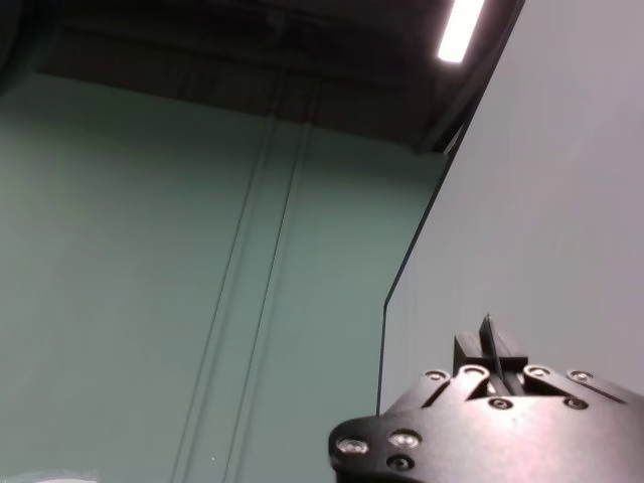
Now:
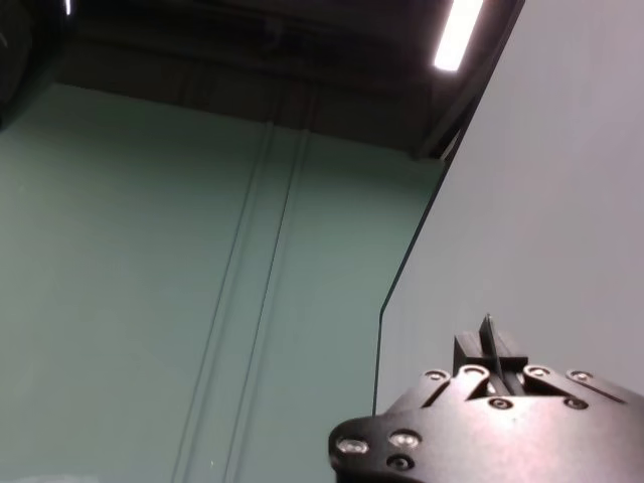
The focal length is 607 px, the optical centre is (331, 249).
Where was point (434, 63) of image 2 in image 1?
[437, 55]
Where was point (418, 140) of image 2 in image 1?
[421, 134]
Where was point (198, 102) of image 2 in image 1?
[199, 96]
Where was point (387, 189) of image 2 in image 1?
[390, 184]
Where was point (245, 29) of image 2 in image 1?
[245, 23]
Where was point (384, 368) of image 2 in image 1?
[388, 366]
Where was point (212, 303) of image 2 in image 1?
[213, 300]
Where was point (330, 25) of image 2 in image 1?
[332, 18]
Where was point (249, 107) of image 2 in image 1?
[249, 101]
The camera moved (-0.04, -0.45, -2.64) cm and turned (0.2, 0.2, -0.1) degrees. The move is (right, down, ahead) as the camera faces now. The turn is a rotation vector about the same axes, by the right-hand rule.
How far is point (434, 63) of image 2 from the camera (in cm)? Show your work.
Same point in image 1: (437, 55)
Lens distortion: small
Without the rotation = (437, 55) rotated by (-0.2, -0.2, 0.1) degrees = (435, 58)
Disparity in y = 58 − 63 = -5 px, too small to triangulate
Depth ≈ 187.1 cm
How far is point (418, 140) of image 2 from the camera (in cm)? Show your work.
Same point in image 1: (421, 134)
Lens distortion: small
Without the rotation = (421, 134) rotated by (-0.2, -0.2, 0.1) degrees = (419, 136)
Disparity in y = 136 − 140 = -4 px, too small to triangulate
Depth ≈ 232.3 cm
